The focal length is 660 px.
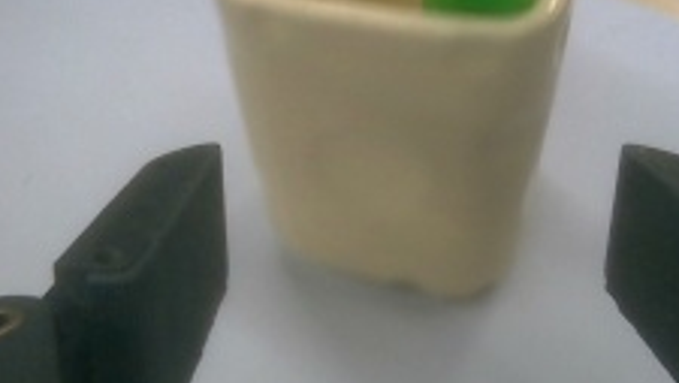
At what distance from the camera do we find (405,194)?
188 mm

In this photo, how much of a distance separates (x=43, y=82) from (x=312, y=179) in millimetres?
179

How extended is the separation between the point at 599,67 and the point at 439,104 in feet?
0.55

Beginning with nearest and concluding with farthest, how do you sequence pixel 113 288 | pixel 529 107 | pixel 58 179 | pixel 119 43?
pixel 113 288 → pixel 529 107 → pixel 58 179 → pixel 119 43

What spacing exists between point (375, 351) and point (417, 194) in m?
0.06

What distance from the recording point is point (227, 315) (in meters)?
0.23

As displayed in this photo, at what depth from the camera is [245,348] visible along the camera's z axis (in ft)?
0.72

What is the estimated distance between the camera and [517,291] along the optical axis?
0.746 ft

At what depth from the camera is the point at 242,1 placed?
15.6 centimetres

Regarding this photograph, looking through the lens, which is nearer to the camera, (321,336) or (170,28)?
(321,336)

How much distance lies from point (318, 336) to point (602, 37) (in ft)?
0.66

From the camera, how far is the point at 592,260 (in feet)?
0.77

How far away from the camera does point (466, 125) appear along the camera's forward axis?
0.16 m

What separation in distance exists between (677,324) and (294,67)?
0.11m

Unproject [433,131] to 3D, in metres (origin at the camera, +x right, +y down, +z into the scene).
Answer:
(0.024, -0.016, 0.167)

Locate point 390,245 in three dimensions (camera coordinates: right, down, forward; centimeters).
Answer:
(1.6, 1.7, 21.0)

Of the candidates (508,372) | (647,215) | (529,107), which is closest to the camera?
(647,215)

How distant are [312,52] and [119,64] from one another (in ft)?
0.61

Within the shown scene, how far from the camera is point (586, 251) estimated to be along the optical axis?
235 mm

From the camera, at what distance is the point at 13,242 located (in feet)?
0.83

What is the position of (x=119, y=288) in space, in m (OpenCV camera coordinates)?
(-0.022, 0.010, 0.068)

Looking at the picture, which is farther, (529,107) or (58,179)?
(58,179)

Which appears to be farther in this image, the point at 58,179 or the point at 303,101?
the point at 58,179
